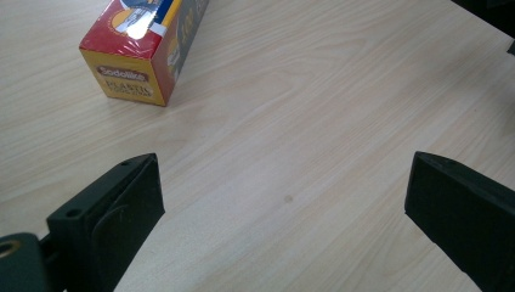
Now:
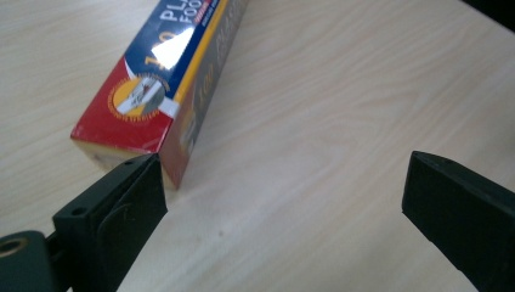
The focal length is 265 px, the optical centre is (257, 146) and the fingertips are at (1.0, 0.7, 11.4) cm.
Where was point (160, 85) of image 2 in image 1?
[150, 14]
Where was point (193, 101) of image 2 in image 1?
[177, 33]
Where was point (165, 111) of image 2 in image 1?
[155, 31]
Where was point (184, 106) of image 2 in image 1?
[169, 31]
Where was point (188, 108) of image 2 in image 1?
[173, 37]
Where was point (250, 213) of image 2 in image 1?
[226, 122]
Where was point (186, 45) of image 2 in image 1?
out of view
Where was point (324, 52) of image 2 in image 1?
[289, 9]
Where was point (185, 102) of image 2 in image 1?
[170, 28]
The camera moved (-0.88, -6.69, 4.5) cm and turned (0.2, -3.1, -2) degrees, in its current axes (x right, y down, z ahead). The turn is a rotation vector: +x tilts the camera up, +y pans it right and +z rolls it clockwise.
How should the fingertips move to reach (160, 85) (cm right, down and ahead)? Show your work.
Same point in image 1: (150, 14)
Lens distortion: small
Corrected for the turn = (150, 14) rotated by (-0.2, 3.1, 2) degrees = (171, 14)
Shift in y = 14 - 85 = -71 px
Pixels from centre = 14 - 146 = -132 px
Depth = (focal length · move down - pixels from centre · move ahead) / shift = (265 · (-6.69) - (-132) · 4.5) / (-71) = (-1772.85 - (-594)) / (-71) = -1178.85 / (-71) = 16.6 cm
Right of the camera = (x - centre x) · depth / focal length = (160 - 257) · 16.6 / 265 = -6.1 cm
Down from the camera = (y - centre y) · depth / focal length = (85 - 146) · 16.6 / 265 = -3.8 cm
Offset = (right, down, depth) - fingertips = (-6.1, -3.8, 16.6) - (1.0, 0.7, 11.4) = (-7.1, -4.5, 5.2) cm
Between the fingers? no
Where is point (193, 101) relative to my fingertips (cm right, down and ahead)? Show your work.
Same point in image 1: (177, 33)
Lens distortion: small
Corrected for the turn = (177, 33) rotated by (-0.2, 3.1, 2) degrees = (196, 33)
Shift in y = 33 - 101 = -68 px
Pixels from centre = 33 - 146 = -113 px
Depth = (focal length · move down - pixels from centre · move ahead) / shift = (265 · (-6.69) - (-113) · 4.5) / (-68) = (-1772.85 - (-508.5)) / (-68) = -1264.35 / (-68) = 18.6 cm
Right of the camera = (x - centre x) · depth / focal length = (193 - 257) · 18.6 / 265 = -4.5 cm
Down from the camera = (y - centre y) · depth / focal length = (101 - 146) · 18.6 / 265 = -3.2 cm
Offset = (right, down, depth) - fingertips = (-4.5, -3.2, 18.6) - (1.0, 0.7, 11.4) = (-5.5, -3.9, 7.2) cm
Between the fingers? no
